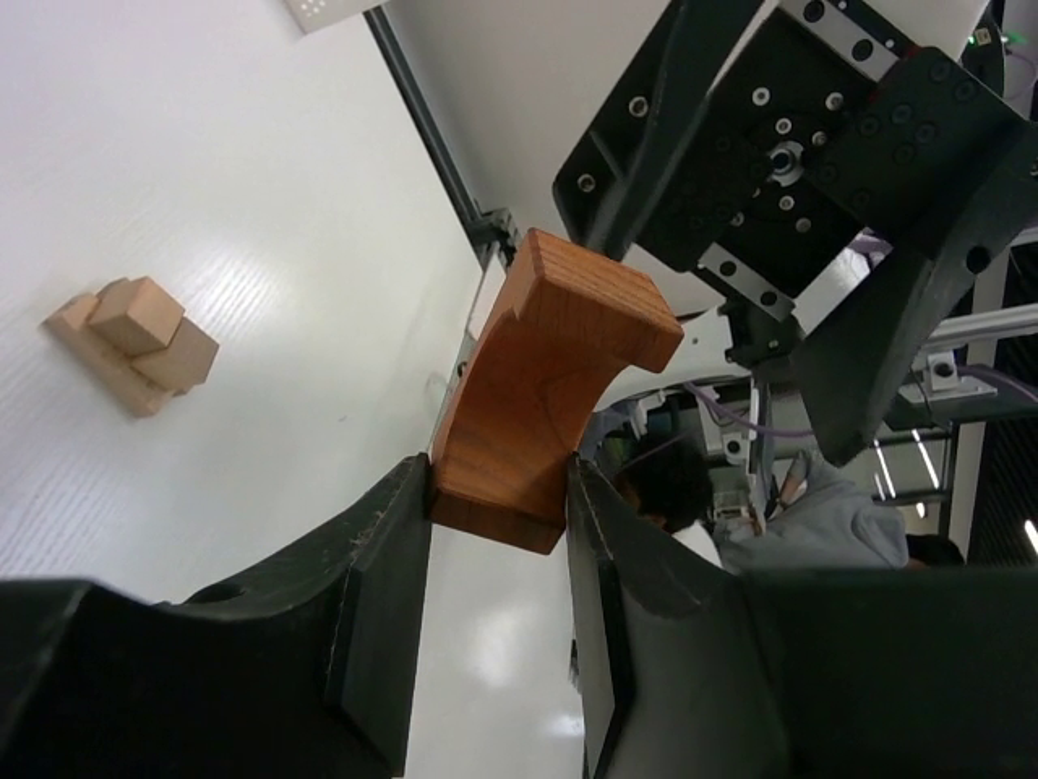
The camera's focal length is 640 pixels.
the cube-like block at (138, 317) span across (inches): 1.9
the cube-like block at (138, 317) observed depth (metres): 0.344
